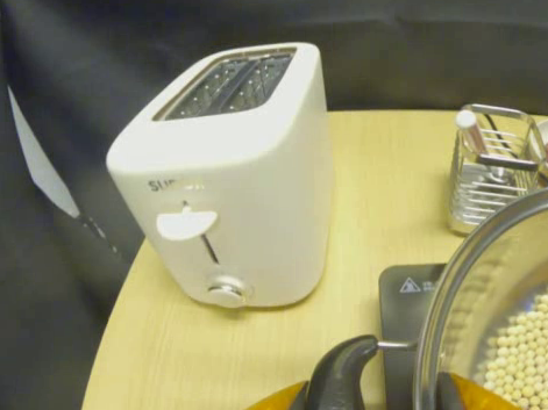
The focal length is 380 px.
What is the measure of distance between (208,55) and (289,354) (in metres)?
0.441

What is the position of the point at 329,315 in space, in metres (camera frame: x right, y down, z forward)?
(0.040, 0.097, 0.273)

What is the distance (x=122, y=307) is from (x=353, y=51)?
17.26 inches

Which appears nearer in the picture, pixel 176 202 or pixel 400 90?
pixel 176 202

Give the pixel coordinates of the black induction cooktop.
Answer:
(403,309)

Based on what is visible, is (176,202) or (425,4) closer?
(176,202)

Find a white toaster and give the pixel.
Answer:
(225,177)

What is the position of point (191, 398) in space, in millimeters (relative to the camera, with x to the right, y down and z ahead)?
(-73, 164, 246)

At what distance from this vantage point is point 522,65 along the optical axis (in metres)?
0.398

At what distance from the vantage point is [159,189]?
0.660ft

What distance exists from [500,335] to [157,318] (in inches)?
10.97

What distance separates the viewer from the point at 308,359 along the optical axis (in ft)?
0.807

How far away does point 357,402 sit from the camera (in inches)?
4.46

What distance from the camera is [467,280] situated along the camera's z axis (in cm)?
15.4

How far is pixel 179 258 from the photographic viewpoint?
0.808 ft

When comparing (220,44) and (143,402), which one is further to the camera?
(220,44)

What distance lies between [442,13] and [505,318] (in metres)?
0.419

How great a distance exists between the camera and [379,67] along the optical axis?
1.509ft

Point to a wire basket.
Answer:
[485,177]

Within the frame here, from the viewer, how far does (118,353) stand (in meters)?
0.296
